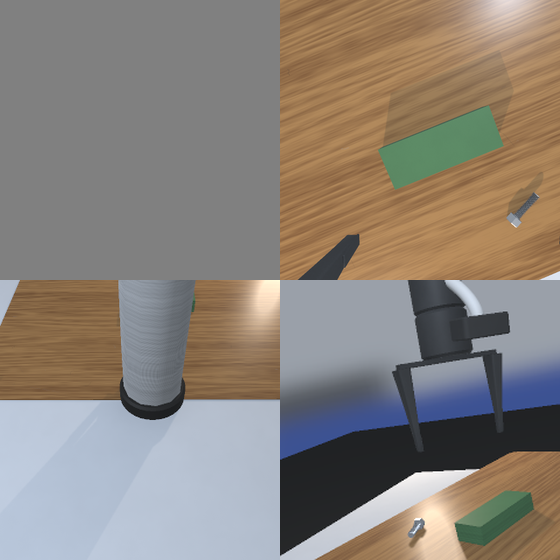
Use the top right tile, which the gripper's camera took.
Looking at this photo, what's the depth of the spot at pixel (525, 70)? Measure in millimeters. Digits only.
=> 206
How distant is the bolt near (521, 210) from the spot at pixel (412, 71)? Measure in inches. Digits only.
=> 6.6
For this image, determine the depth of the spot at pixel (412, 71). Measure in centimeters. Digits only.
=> 20.9
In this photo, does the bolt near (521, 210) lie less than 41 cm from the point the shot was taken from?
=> yes
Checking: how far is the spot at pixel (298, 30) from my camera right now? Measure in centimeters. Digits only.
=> 20.9
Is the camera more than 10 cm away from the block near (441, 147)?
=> yes
